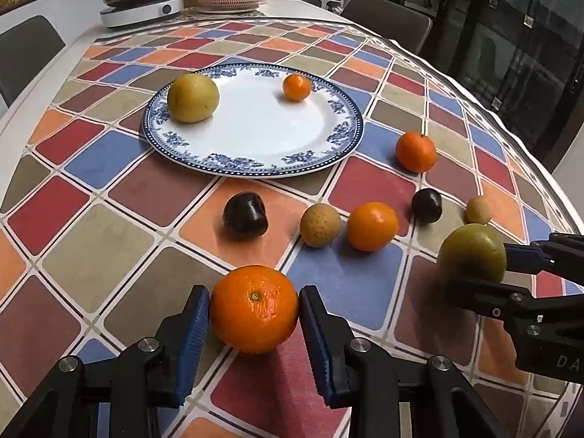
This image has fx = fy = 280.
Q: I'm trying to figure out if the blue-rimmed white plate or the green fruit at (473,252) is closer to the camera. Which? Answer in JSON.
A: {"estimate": "green fruit"}
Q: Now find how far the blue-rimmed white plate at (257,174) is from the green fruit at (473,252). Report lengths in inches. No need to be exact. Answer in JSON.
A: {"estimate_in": 6}
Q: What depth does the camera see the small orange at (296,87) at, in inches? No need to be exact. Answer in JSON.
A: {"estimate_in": 11}
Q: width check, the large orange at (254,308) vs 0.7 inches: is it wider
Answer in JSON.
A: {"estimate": true}
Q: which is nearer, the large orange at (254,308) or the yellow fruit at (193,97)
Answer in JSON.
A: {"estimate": "large orange"}
